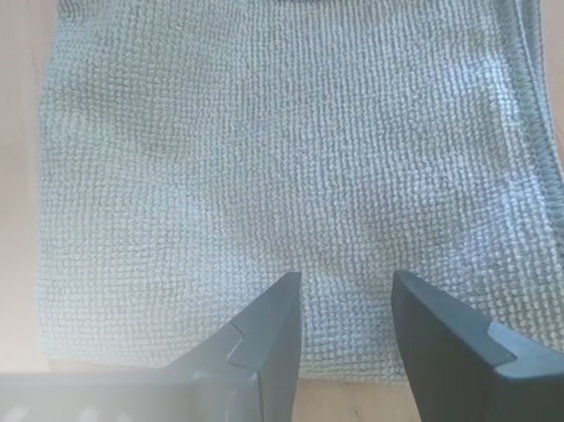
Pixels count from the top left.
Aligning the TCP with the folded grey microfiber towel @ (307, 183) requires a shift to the left.
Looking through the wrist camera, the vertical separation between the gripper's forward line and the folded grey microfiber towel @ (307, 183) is 2cm up.
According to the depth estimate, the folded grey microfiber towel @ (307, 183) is 13cm from the camera.
